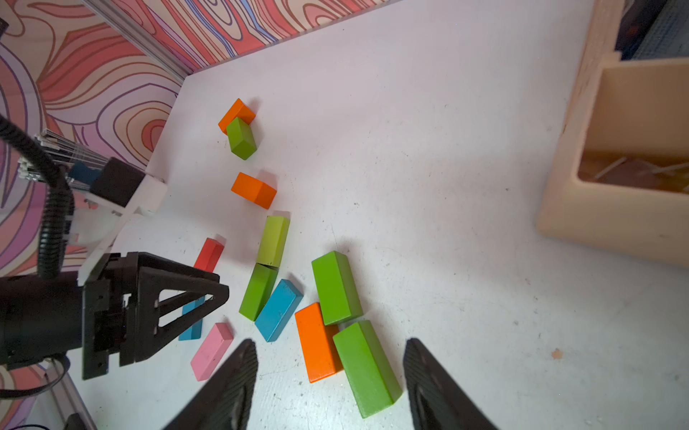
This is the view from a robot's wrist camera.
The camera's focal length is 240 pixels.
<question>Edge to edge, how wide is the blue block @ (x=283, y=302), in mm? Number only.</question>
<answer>33</answer>
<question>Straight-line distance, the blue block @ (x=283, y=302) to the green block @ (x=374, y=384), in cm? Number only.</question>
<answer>12.7</answer>
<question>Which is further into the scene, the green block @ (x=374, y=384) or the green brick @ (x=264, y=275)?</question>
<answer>green brick</answer>
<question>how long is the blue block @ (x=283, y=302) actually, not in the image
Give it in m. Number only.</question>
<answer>0.064</answer>
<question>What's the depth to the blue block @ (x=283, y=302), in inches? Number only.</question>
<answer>10.8</answer>
